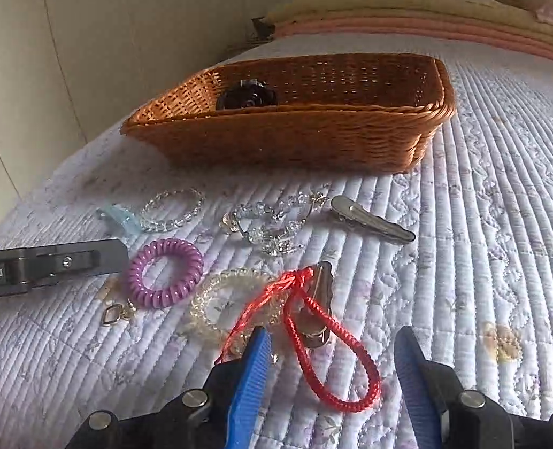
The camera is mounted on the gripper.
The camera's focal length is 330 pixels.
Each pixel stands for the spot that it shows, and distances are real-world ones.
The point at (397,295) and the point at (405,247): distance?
3.6 centimetres
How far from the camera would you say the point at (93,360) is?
16.0 centimetres
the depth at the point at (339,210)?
20.2 centimetres
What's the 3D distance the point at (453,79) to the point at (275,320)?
49.0 centimetres
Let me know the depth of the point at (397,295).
15.6 centimetres
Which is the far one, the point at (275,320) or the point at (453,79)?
the point at (453,79)
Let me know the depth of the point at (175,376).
14.6 centimetres
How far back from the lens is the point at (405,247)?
18.1 centimetres
